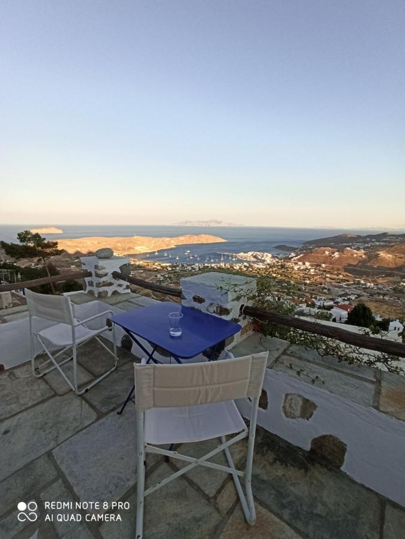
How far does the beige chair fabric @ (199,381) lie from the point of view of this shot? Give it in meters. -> Roughly 0.989 m.
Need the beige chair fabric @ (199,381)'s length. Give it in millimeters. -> Probably 497 mm.
